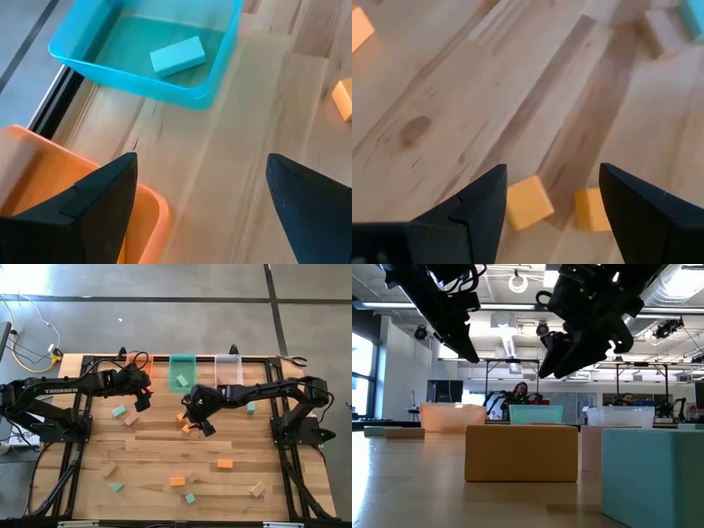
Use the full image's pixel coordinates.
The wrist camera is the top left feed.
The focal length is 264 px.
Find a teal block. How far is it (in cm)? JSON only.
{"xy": [177, 55], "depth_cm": 30.2}
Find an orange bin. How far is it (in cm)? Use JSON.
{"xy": [28, 175], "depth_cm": 30.1}
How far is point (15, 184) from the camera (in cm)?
29.2
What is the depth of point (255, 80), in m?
0.290
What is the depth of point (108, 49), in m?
0.351
